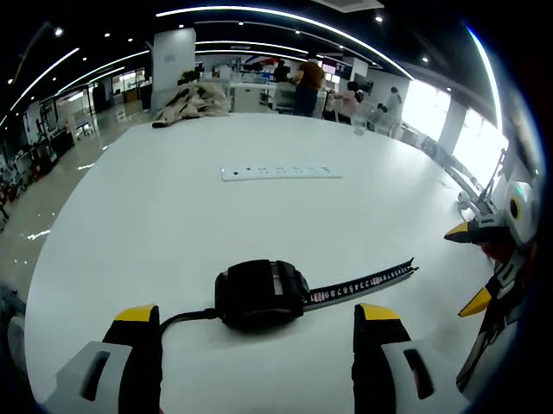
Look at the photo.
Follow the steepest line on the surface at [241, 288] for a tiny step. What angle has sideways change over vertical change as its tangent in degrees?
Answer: Roughly 60°
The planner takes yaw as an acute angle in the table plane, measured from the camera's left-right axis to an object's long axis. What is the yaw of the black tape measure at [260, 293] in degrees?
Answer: Roughly 12°
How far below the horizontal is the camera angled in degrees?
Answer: Roughly 41°
